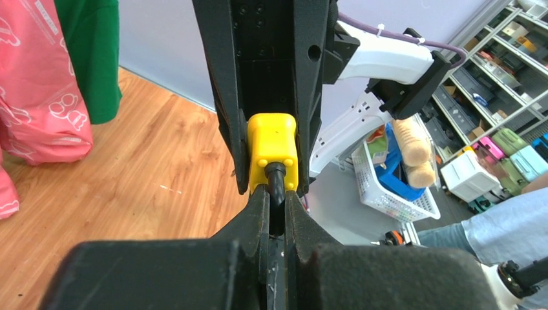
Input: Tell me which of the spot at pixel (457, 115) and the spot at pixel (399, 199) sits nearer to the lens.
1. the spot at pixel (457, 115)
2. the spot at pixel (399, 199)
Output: 2. the spot at pixel (399, 199)
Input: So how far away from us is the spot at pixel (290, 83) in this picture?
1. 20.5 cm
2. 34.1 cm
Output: 1. 20.5 cm
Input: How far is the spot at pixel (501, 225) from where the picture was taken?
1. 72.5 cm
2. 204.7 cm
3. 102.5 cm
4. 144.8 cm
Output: 3. 102.5 cm
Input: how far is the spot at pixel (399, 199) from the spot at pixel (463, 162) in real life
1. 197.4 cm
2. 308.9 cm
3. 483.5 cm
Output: 2. 308.9 cm
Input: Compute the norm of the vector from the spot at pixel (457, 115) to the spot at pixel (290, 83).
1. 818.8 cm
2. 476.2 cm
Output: 2. 476.2 cm
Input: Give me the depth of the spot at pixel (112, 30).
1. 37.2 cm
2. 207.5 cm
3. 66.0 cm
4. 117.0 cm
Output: 1. 37.2 cm
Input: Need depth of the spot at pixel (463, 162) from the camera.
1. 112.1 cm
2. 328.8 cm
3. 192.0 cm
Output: 2. 328.8 cm
